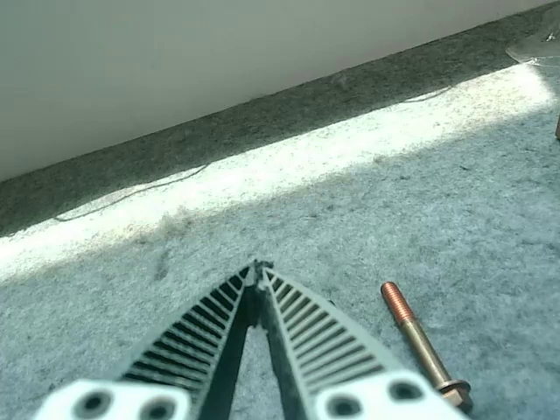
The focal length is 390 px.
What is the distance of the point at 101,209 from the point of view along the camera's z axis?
1.207 ft

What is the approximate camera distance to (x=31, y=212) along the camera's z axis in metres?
0.397

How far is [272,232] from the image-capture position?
0.947 ft

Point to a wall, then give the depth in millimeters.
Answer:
(220, 52), 417 millimeters

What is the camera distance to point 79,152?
1.506 feet

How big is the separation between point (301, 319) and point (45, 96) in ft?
1.403

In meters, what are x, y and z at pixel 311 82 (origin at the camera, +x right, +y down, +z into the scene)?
(0.036, -0.144, 0.448)

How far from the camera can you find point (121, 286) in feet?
0.946

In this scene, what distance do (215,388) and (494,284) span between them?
0.610 ft

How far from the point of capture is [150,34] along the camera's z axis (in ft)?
1.294

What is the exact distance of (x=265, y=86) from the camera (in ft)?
1.471

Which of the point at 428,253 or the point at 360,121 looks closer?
the point at 428,253

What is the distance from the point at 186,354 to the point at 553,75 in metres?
0.391

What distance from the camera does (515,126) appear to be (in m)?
0.307

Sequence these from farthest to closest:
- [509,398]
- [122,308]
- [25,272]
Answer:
[25,272] > [122,308] > [509,398]

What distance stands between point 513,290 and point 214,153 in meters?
0.278

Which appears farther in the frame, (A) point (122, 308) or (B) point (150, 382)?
(A) point (122, 308)

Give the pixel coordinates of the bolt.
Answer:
(424,346)

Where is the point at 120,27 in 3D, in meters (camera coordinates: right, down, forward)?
(-0.156, -0.177, 0.386)
